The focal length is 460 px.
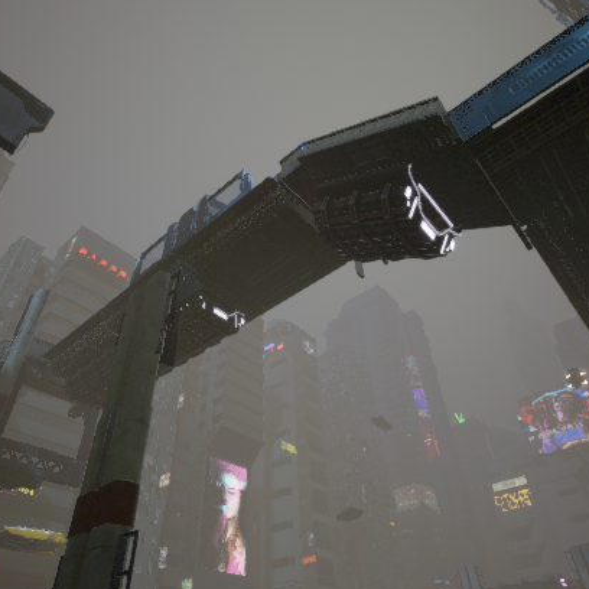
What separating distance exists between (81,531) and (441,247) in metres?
13.7

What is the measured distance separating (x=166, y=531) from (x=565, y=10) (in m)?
69.3

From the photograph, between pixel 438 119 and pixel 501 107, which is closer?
pixel 501 107

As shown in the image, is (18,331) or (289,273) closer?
(289,273)

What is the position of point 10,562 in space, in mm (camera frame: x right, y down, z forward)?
(-25628, 24150, 41051)

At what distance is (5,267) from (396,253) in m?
55.4

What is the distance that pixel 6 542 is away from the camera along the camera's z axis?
1200 inches

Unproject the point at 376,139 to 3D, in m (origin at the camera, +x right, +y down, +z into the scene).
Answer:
(2.57, -4.91, 14.69)

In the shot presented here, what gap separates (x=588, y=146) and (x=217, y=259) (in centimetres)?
1381

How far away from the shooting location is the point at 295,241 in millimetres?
19580

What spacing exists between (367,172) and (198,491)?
58.8 m

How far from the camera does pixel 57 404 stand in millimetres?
51042

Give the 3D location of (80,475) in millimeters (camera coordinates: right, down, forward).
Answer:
(-13348, 11253, 28397)

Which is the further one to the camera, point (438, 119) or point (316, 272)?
point (316, 272)

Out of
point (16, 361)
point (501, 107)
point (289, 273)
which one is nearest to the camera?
point (501, 107)

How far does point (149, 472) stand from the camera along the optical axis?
5947 cm

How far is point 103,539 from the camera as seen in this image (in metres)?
11.5

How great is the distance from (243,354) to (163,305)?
6298 centimetres

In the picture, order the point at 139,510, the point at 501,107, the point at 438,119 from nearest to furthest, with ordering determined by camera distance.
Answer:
the point at 501,107, the point at 438,119, the point at 139,510

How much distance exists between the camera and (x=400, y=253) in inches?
647

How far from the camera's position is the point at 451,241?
16034 millimetres

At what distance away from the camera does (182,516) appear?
62.6m

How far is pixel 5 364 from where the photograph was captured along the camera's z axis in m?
27.5
